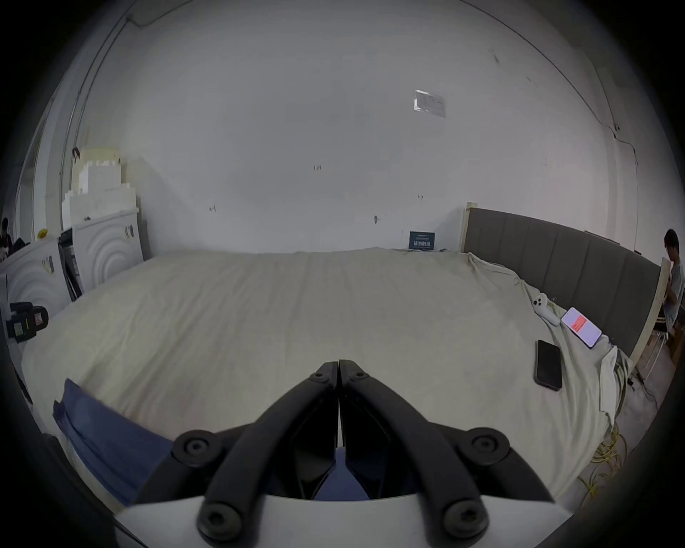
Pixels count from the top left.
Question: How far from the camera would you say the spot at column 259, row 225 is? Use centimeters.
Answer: 108.2cm

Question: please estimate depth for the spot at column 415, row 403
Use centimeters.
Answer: 26.4cm

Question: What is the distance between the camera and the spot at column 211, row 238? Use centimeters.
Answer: 107.3cm

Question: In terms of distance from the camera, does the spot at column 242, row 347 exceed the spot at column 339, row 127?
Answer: No

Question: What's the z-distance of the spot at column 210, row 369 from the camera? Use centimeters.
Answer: 29.3cm

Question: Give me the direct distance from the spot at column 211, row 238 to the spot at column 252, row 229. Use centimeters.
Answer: 29.1cm

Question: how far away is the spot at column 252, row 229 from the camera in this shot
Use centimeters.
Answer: 108.6cm

